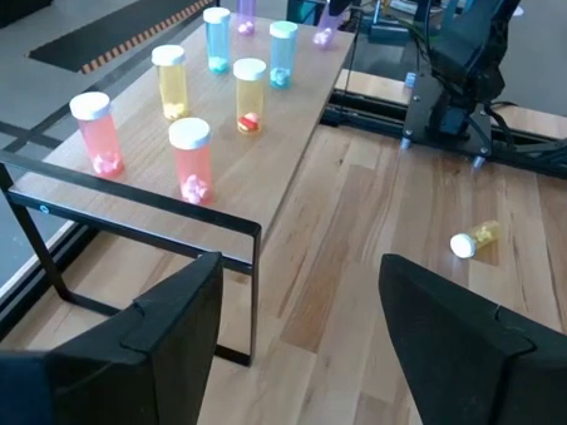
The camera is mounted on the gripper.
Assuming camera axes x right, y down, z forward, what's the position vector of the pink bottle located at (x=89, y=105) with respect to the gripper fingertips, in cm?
(-13.6, -8.6, 17.0)
